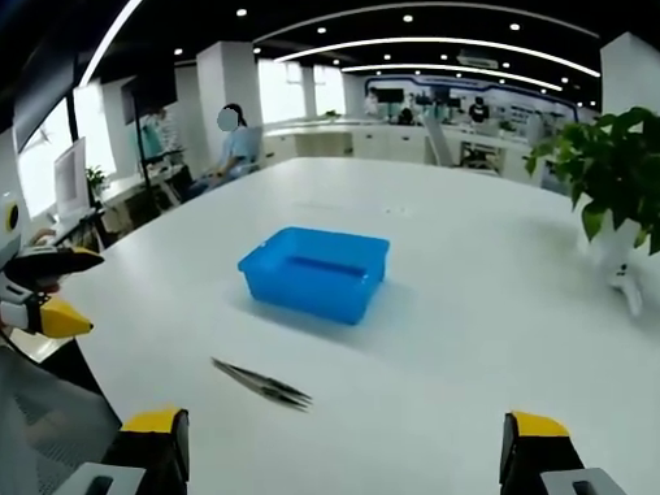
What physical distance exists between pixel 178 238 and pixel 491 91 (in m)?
5.80

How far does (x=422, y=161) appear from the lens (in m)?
2.54

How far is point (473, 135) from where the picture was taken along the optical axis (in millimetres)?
2452

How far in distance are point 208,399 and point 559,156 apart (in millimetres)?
704

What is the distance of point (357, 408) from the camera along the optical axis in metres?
0.21

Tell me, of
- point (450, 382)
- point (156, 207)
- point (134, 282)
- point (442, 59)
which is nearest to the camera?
point (450, 382)

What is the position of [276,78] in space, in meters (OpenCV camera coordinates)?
(-1.132, -3.516, 4.839)

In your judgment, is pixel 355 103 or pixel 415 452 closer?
pixel 415 452

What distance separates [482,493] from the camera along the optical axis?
120mm

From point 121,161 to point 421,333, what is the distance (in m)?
4.93

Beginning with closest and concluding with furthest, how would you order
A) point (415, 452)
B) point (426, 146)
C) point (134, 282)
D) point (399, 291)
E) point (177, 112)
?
1. point (415, 452)
2. point (399, 291)
3. point (134, 282)
4. point (426, 146)
5. point (177, 112)

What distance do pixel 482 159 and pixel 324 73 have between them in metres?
3.97

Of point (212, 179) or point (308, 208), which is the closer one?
point (308, 208)

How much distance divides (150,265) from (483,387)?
0.60 metres

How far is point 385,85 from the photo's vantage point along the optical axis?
554.2cm

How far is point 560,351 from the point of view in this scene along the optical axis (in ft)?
0.72

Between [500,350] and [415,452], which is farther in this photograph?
[500,350]

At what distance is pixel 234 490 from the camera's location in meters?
0.14

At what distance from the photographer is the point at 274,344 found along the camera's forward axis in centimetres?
28.4

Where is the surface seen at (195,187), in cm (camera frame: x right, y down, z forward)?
(-118.3, -55.3, 219.2)

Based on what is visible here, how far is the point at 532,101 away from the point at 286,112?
496.9cm

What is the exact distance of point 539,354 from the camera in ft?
0.74

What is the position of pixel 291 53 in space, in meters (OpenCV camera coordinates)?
(-0.820, -3.990, 4.572)
